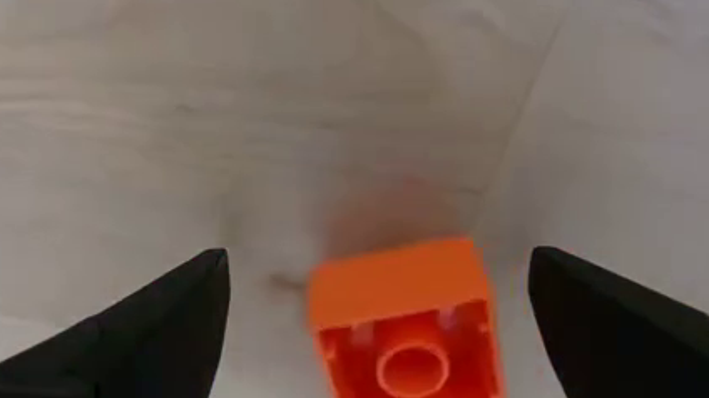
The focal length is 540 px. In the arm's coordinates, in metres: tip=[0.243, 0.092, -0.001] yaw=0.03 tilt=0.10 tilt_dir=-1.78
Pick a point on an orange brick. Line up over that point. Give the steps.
Orange brick: at (410, 350)
Spot straight below the gripper: (375, 270)
Error right in the picture ≈ 0.006 m
Error up in the picture ≈ -0.006 m
Picture right, in the arm's axes = (cos(yaw), sin(yaw)) = (cos(0.03), sin(0.03)) = (1.000, 0.030)
Picture up, in the arm's axes = (-sin(yaw), cos(yaw)) = (-0.030, 1.000)
Move = error right × picture right + error up × picture up = 0.006 × (1.000, 0.030) + (-0.006) × (-0.030, 1.000) = (0.006, -0.006) m
New position = tip + move = (0.243, 0.092) + (0.006, -0.006) = (0.249, 0.086) m
Distance to move = √(0.006² + (-0.006)²) = 0.008 m
Lined up to begin with (within 0.02 m)? 0.008 < 0.02, so yes
